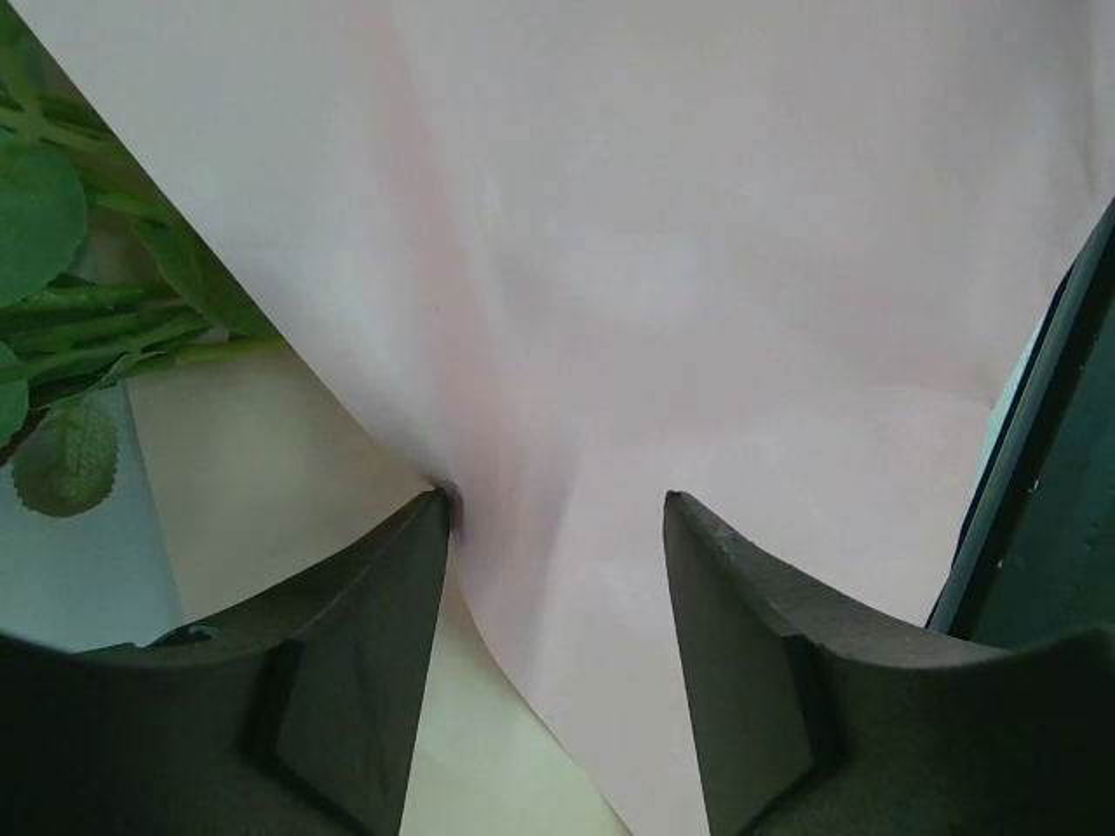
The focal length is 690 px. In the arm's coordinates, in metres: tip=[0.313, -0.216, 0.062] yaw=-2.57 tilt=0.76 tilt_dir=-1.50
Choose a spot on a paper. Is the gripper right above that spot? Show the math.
Paper: pixel (610, 253)
Spot straight below the gripper: (508, 471)
Offset right in the image ≈ 0.031 m
Offset up in the image ≈ 0.054 m
Image right, in the arm's axes = (cos(yaw), sin(yaw)) = (cos(-2.57), sin(-2.57)) = (-0.841, -0.541)
Image up, in the arm's axes = (-sin(yaw), cos(yaw)) = (0.541, -0.841)
Move = offset right × image right + offset up × image up = 0.031 × (-0.841, -0.541) + 0.054 × (0.541, -0.841) = (0.003, -0.062) m
Target = tip + move = (0.313, -0.216) + (0.003, -0.062) = (0.316, -0.278) m
Length of the move = √(0.003² + (-0.062)²) = 0.062 m
Lined up (within 0.02 m)? 0.062 ≥ 0.02, so no
